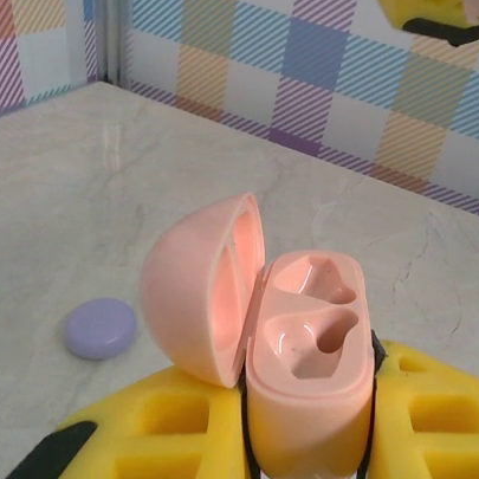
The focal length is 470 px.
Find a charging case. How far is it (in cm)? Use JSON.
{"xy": [304, 354], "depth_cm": 7.7}
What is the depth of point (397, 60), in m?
0.65
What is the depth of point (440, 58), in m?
0.63
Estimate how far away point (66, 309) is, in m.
0.36
